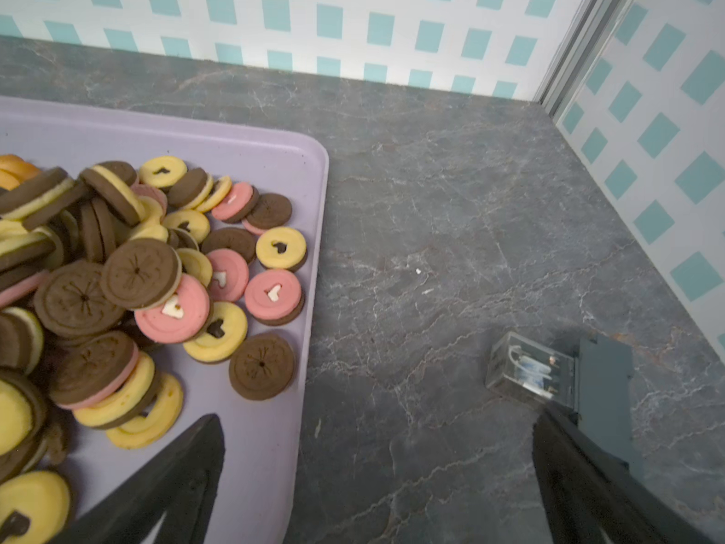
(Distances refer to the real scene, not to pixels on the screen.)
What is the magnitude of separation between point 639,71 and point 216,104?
1.424ft

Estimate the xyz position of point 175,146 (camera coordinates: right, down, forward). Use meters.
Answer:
(-0.152, -0.095, 0.255)

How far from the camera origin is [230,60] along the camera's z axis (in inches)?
15.62

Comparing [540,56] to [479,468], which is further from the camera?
[540,56]

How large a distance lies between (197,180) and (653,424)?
1.011 feet

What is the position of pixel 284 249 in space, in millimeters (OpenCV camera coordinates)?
(-49, -14, 200)

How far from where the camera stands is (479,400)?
0.169 m

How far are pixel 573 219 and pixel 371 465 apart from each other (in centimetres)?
25.5

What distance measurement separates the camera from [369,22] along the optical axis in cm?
37.4

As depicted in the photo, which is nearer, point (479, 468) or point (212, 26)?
point (479, 468)

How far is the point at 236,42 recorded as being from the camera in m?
0.384

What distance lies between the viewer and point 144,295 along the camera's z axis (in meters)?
0.141

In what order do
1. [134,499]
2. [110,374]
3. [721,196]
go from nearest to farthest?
[134,499] < [110,374] < [721,196]

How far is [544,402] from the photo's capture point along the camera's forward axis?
0.156 m

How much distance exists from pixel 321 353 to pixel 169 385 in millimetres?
73

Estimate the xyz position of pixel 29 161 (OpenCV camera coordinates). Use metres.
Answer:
(-0.239, -0.074, 0.228)

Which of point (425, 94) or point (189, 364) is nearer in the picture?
point (189, 364)

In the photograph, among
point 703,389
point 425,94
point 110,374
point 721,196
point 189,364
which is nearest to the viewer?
point 110,374

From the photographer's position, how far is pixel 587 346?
0.168m

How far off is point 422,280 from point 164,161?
20.3 cm

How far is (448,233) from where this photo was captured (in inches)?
9.38

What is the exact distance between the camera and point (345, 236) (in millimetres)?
225

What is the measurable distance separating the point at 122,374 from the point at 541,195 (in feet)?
1.058
